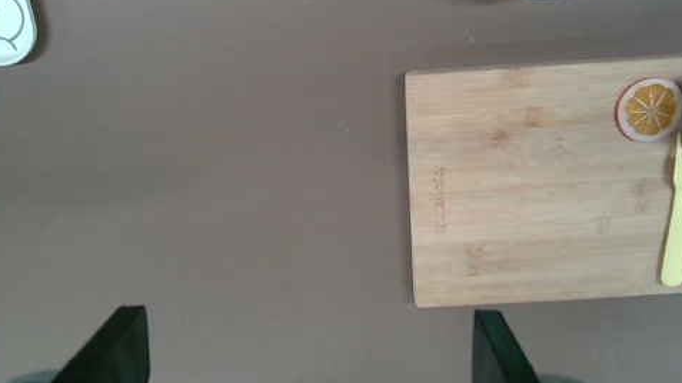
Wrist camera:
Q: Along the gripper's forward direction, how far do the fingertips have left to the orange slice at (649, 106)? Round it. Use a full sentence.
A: Along the tool axis, the orange slice at (649, 106) sits beyond the tool tip by 32 centimeters.
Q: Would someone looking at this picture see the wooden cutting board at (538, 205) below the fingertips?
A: No.
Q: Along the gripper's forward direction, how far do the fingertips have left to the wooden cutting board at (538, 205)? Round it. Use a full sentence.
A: Along the tool axis, the wooden cutting board at (538, 205) sits beyond the tool tip by 34 centimeters.
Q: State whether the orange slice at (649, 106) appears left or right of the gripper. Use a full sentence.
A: To center on the orange slice at (649, 106), the arm must translate right.
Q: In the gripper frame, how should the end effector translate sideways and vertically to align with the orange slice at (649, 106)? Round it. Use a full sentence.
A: The alignment correction needed for the orange slice at (649, 106) in the gripper's frame is 27 centimeters right and 4 centimeters up.
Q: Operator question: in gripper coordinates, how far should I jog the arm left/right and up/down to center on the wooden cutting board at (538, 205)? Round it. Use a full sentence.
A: In the end effector's frame, pointing the fingers straight at the wooden cutting board at (538, 205) calls for a shift of 19 centimeters right and 6 centimeters down.
